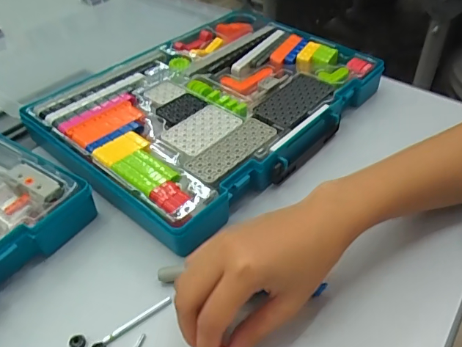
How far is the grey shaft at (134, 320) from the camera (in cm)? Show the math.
Endpoints: (102, 343), (172, 298)
Physical span ≈ 6.4 cm
Span in pixels = √((172 - 102)² + (343 - 298)²) = 83 px
Focal length ≈ 420 px
Depth = focal length · physical span / span in pixels = 420 · 6.4 / 83 = 32.4 cm
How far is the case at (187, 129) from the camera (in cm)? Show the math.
Endpoints: (21, 120), (383, 63)
Physical span ≈ 44.4 cm
Span in pixels = √((383 - 21)² + (120 - 63)²) = 366 px
Depth = focal length · physical span / span in pixels = 420 · 44.4 / 366 = 51.0 cm
